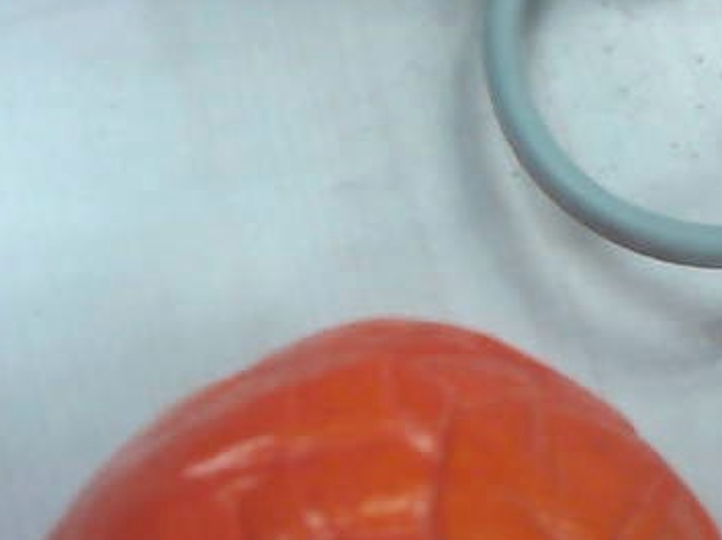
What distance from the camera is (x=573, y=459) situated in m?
0.087

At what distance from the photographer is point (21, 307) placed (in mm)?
153

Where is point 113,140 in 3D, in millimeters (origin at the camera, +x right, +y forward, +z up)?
(-40, 161, 21)

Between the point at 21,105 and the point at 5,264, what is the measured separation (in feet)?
0.089

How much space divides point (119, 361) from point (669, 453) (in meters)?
0.089

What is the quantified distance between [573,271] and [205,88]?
69 mm

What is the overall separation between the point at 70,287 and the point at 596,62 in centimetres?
9.7

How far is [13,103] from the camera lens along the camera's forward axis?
163mm

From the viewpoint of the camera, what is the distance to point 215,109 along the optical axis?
0.534ft

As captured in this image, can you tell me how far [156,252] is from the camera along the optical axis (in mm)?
156

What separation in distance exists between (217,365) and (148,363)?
0.41 inches

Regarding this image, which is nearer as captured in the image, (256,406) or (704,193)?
(256,406)

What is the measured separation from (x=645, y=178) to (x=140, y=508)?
0.363 ft

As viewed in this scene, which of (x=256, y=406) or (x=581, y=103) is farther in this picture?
(x=581, y=103)

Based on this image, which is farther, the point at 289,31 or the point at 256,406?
the point at 289,31

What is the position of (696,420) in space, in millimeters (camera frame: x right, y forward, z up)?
(56, 148, -25)

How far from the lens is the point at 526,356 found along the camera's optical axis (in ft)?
0.484

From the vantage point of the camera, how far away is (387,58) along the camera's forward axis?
0.545 feet

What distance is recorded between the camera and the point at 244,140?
16.1 centimetres

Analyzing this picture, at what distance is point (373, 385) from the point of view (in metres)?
0.086

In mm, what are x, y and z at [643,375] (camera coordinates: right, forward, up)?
(47, 150, -17)
